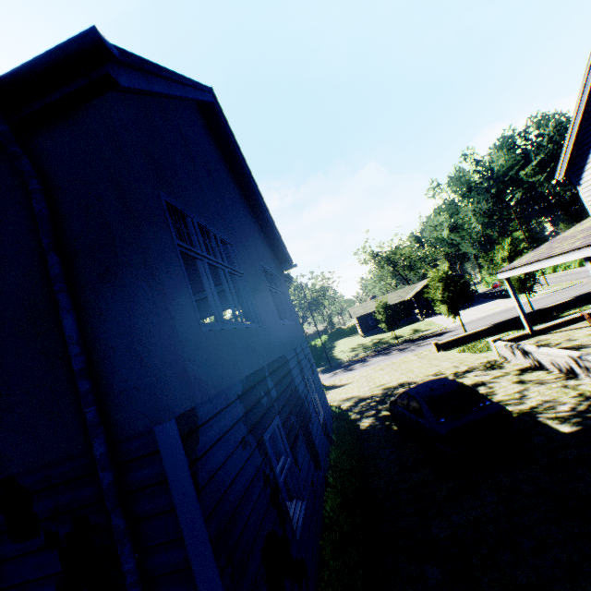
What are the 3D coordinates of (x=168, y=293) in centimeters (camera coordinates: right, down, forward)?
(-147, -3, 341)

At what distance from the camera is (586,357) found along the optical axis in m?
8.97

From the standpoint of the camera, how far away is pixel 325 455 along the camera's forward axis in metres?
8.20

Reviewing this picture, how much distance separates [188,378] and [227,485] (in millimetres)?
1213

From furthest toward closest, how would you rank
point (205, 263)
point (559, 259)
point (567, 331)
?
point (567, 331) > point (559, 259) > point (205, 263)

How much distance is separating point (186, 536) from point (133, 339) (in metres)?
1.73

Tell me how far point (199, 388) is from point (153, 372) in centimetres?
76

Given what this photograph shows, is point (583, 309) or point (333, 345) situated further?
point (333, 345)

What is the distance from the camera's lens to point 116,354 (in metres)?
2.72

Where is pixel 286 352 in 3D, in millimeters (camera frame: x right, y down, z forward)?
(-244, 1578, 8211)

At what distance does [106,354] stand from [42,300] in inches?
35.1

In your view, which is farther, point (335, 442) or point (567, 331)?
point (567, 331)

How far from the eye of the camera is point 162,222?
392 centimetres

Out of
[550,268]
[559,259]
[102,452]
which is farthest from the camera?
[550,268]

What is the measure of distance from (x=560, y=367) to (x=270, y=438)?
37.5ft

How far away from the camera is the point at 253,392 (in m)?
4.79

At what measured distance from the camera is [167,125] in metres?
5.50

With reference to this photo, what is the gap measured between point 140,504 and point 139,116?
4.96 meters

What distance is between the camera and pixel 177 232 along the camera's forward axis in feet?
36.9

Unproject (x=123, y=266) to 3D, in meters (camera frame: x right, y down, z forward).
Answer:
(-1.64, -0.28, 2.81)

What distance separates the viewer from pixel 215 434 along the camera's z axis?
3.29m

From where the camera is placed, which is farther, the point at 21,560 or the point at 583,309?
the point at 583,309

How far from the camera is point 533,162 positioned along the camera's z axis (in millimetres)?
70188
